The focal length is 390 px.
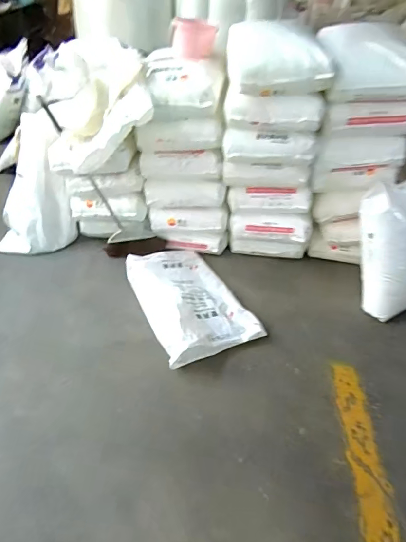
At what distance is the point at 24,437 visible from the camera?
1.345m

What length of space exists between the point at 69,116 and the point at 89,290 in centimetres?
101.3

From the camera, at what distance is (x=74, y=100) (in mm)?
2193

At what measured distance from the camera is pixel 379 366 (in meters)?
1.622

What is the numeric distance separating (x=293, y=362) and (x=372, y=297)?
1.630 feet

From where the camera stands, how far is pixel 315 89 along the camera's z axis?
4.901 feet

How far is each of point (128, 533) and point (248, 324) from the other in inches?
33.89

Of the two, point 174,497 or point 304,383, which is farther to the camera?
point 304,383

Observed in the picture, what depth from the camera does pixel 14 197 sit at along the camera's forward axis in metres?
1.934

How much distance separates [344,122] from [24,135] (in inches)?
58.55

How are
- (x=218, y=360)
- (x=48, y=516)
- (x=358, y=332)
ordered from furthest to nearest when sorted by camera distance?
1. (x=358, y=332)
2. (x=218, y=360)
3. (x=48, y=516)

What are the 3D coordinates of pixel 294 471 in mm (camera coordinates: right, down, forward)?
(307, 674, 1305)

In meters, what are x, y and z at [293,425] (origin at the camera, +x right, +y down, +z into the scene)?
(0.329, 0.559, 1.406)

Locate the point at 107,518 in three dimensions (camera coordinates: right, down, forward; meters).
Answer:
(-0.297, 0.766, 1.202)

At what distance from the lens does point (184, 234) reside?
1.950 metres

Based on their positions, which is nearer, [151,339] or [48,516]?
[48,516]

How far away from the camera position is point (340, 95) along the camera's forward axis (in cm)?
154.7

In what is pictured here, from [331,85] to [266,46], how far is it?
292 millimetres

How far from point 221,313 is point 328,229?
70.2cm

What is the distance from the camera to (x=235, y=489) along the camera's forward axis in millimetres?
1296

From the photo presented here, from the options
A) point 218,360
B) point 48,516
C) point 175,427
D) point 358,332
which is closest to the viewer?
point 48,516

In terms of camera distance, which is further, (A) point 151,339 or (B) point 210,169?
(B) point 210,169

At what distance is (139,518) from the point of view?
1.191 m
